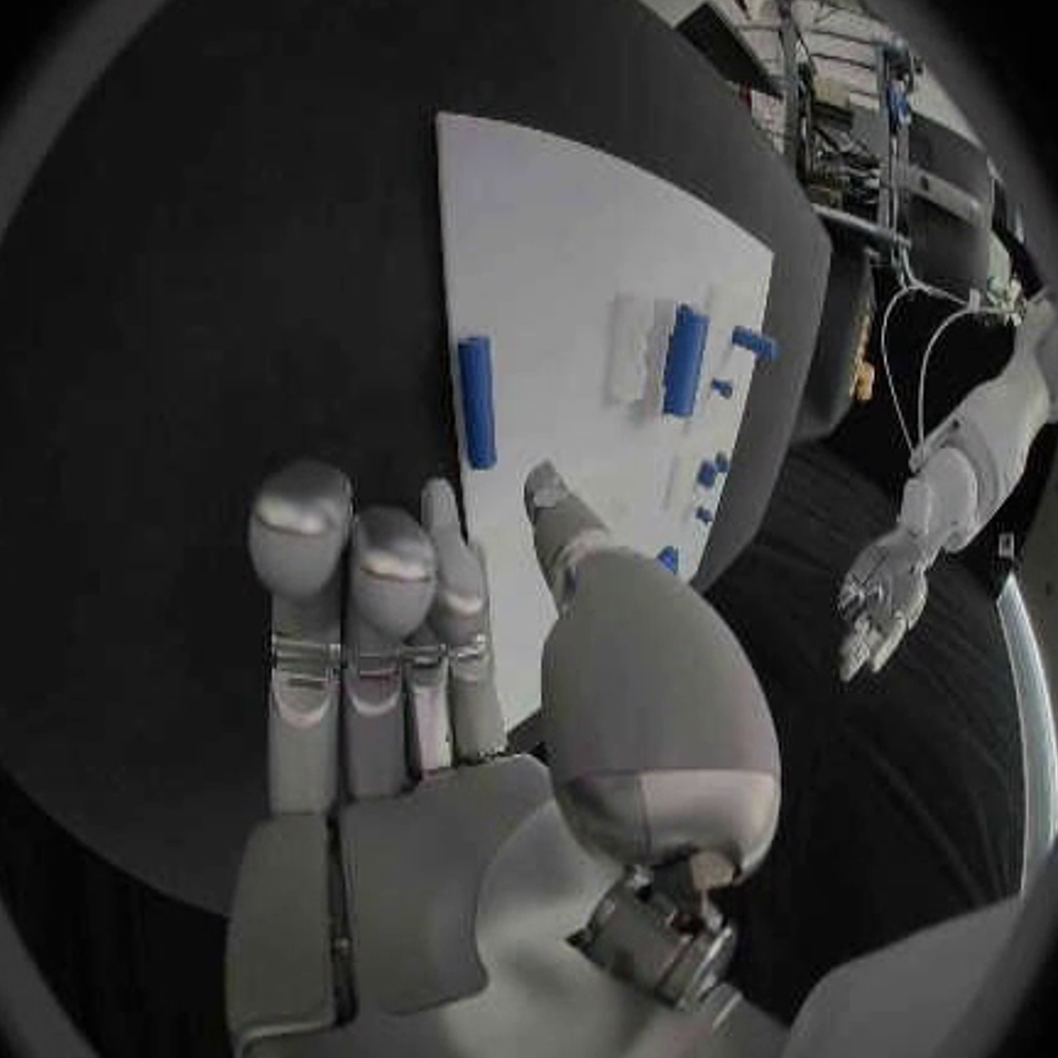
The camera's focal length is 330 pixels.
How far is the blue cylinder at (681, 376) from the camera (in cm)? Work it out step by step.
Physical size ~ 5.9 cm
Edges: (676, 416), (692, 309)
Size in pixels = sqrt((692 - 676)**2 + (416 - 309)**2) = 108 px
Depth = focal length * physical size / size in pixels = 330 * 5.9 / 108 = 18.0 cm
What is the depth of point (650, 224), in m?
0.149
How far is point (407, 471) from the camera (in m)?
0.155
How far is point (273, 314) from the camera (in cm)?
9.2
